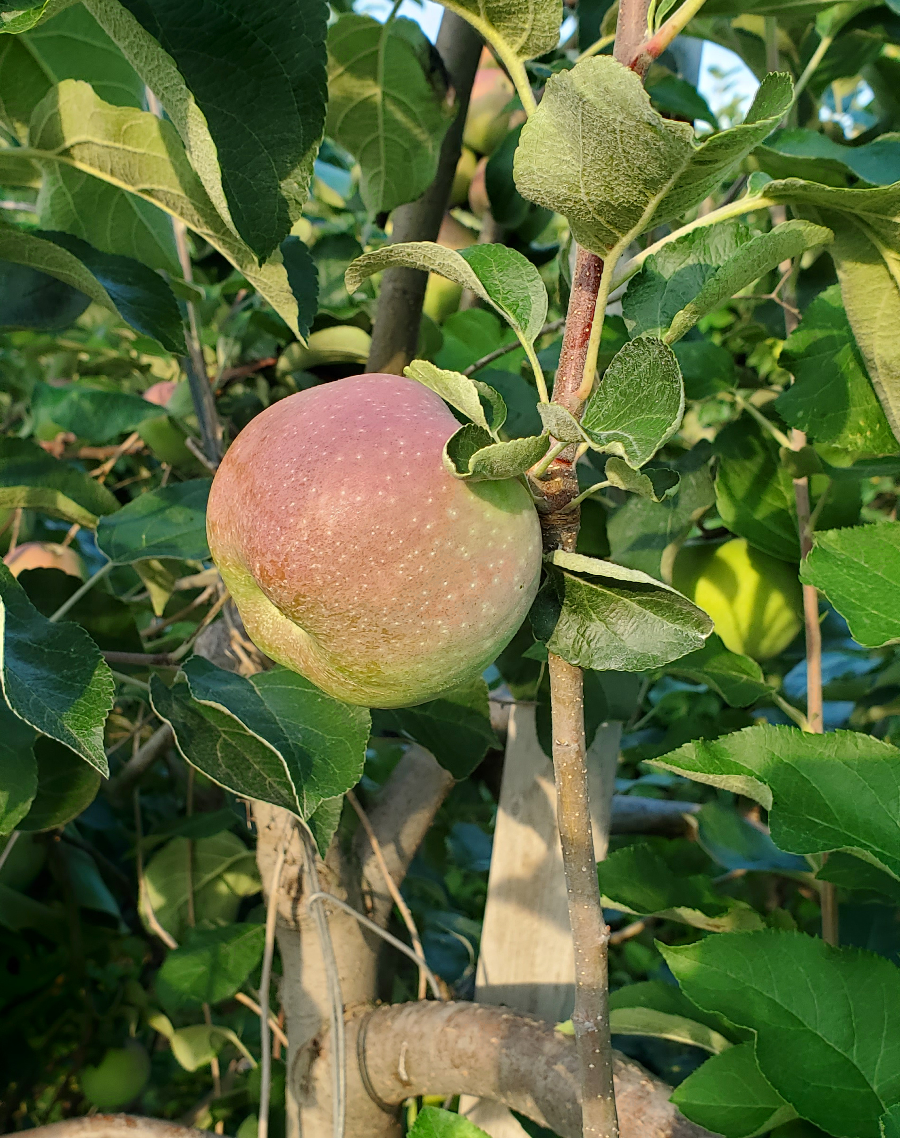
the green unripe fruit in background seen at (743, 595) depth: 46.9cm.
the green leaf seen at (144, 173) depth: 35.6cm.
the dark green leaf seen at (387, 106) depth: 43.0cm.
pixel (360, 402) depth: 29.6cm.
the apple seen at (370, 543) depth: 28.4cm.
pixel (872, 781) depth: 33.2cm.
